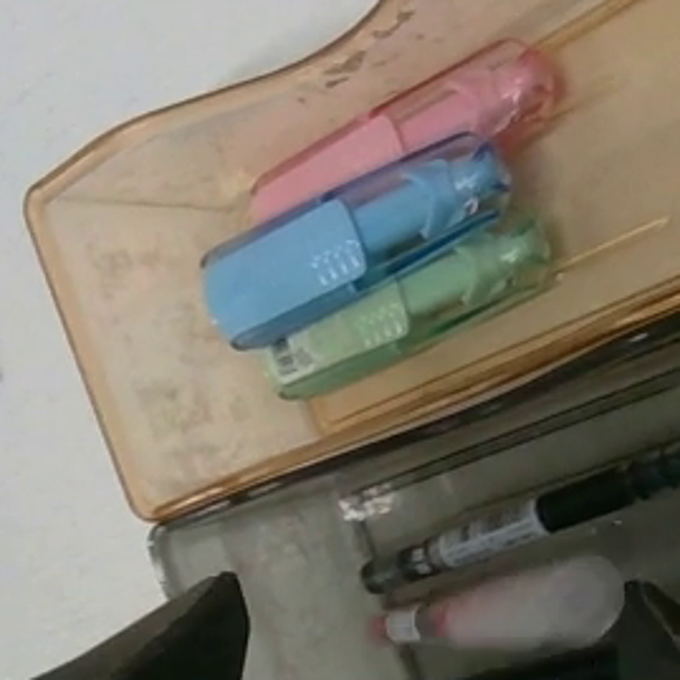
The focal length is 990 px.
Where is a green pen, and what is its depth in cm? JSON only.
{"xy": [496, 271], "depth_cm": 22.7}
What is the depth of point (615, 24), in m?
0.21
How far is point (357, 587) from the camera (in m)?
0.27
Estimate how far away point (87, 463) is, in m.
0.33
